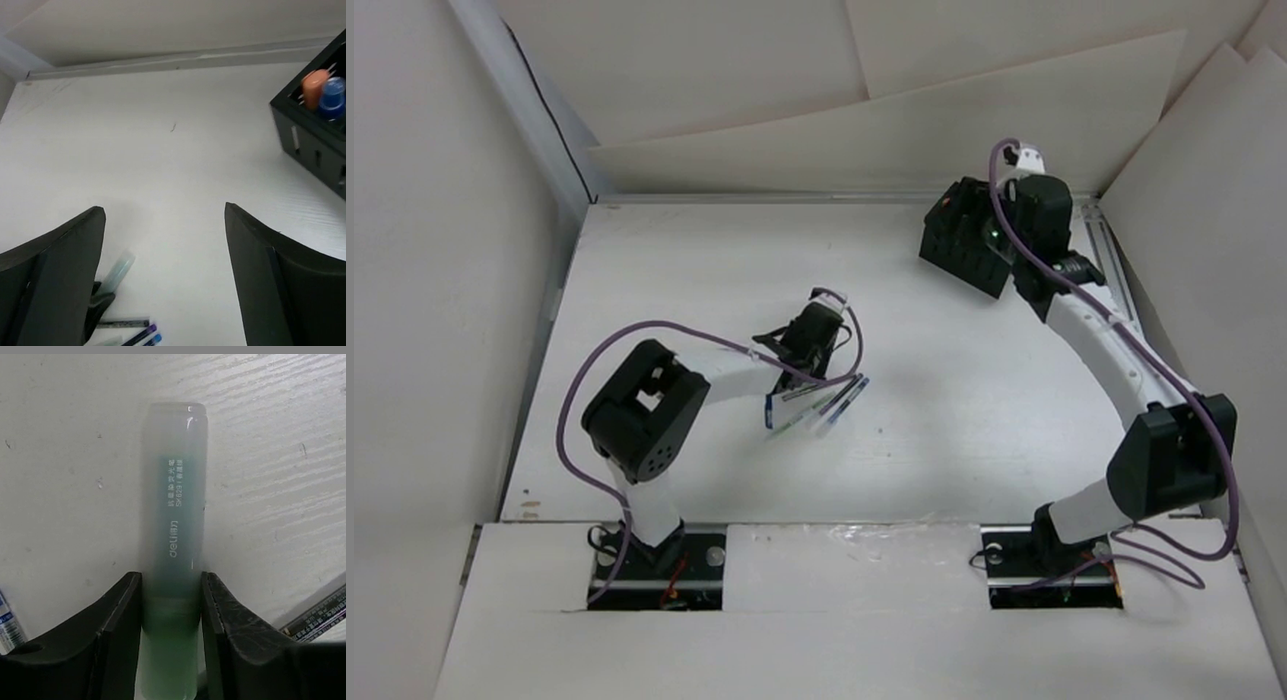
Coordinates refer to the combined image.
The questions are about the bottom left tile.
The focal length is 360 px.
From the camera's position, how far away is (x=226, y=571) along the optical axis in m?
0.148

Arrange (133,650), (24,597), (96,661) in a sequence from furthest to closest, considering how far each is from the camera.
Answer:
1. (24,597)
2. (133,650)
3. (96,661)

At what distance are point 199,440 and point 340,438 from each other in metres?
0.054

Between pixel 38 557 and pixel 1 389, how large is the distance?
0.070 metres

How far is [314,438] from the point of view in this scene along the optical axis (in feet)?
0.449

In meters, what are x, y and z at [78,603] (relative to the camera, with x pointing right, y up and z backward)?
(-0.041, -0.034, -0.159)

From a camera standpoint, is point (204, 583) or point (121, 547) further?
point (121, 547)

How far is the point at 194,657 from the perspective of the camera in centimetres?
14.0

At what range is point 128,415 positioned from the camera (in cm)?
14.5

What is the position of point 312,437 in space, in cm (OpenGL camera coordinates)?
(5.3, 3.4, -13.7)

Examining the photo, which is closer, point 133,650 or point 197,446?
point 133,650

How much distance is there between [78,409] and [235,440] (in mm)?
64

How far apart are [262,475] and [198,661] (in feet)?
0.265

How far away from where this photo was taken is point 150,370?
141mm

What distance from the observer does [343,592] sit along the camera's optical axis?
13.9 centimetres

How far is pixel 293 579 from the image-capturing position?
0.475ft

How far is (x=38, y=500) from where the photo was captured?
154 millimetres

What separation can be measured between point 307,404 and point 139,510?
0.251ft

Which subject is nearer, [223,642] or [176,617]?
[223,642]

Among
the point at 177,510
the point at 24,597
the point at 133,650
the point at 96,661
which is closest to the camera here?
the point at 96,661

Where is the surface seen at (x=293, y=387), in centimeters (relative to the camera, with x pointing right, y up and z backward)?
(4.5, 5.2, -13.5)

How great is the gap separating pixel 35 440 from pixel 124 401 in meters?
0.041

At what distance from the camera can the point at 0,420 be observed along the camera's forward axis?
15.2 cm
